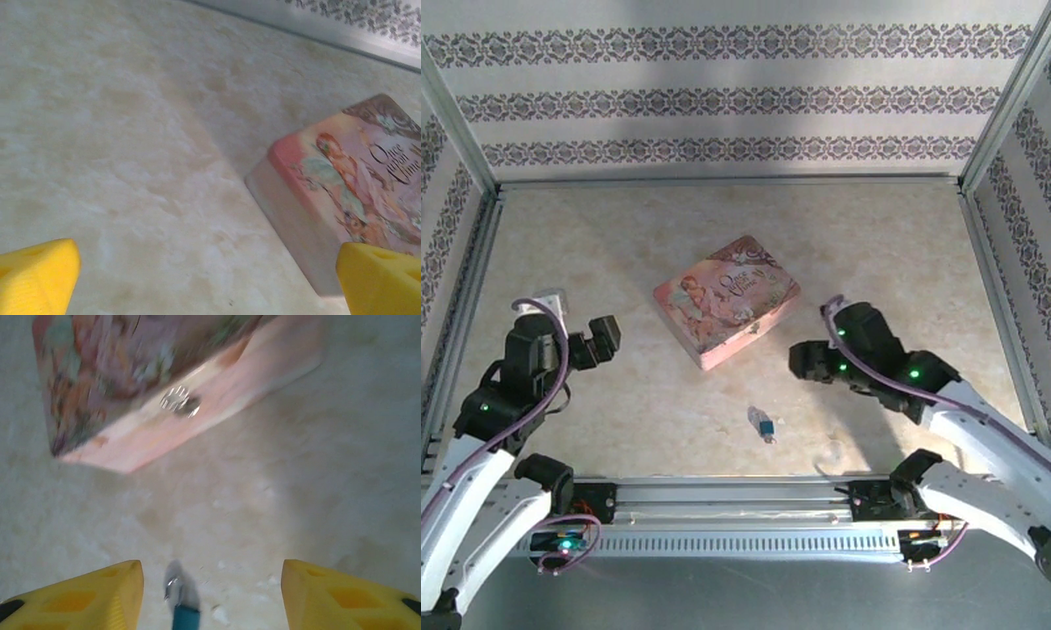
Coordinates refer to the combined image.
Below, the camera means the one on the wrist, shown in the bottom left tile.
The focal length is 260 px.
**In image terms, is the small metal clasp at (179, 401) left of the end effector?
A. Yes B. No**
A

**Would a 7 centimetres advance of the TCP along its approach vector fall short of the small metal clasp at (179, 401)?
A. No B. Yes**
B

